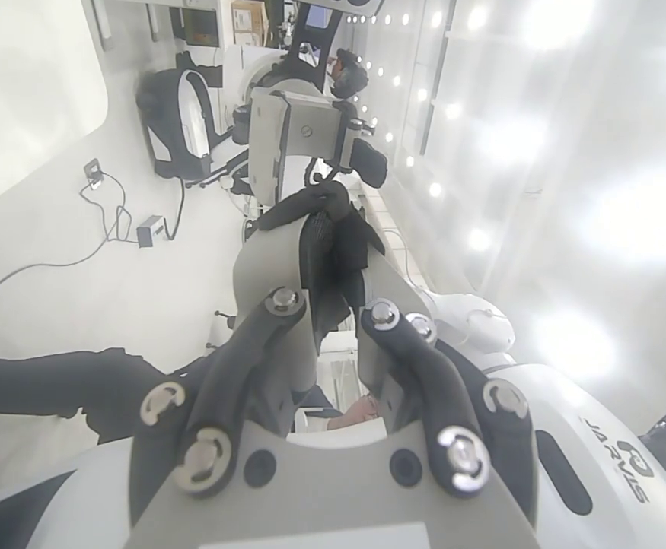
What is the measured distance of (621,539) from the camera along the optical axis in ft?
1.000

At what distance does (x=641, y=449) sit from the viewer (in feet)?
1.220

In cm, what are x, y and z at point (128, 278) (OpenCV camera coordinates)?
(-113.9, -0.2, 195.3)

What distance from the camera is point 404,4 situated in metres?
5.520

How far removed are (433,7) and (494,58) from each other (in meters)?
1.815

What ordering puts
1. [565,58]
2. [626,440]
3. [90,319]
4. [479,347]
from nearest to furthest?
[626,440] < [479,347] < [90,319] < [565,58]

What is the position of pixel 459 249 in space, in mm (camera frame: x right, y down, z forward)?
(2163, -477, 5699)

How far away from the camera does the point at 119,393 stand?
2.921ft

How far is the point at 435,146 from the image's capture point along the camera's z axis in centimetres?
583.8

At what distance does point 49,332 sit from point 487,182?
5249 millimetres

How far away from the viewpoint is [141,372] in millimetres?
934

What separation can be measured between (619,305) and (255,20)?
455.3 centimetres

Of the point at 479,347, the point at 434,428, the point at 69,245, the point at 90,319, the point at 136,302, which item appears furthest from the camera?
the point at 136,302

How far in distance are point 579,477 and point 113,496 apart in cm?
41.2

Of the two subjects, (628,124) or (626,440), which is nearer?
(626,440)

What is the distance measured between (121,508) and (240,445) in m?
0.326

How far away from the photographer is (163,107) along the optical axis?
192.8 cm

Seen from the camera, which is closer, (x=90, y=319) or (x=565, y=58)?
(x=90, y=319)

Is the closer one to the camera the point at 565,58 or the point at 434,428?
the point at 434,428

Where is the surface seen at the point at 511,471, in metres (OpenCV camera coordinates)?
(0.035, 0.037, 0.071)

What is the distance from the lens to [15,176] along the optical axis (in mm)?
332

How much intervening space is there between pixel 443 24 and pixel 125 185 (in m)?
5.941

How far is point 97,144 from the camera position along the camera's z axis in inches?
62.05
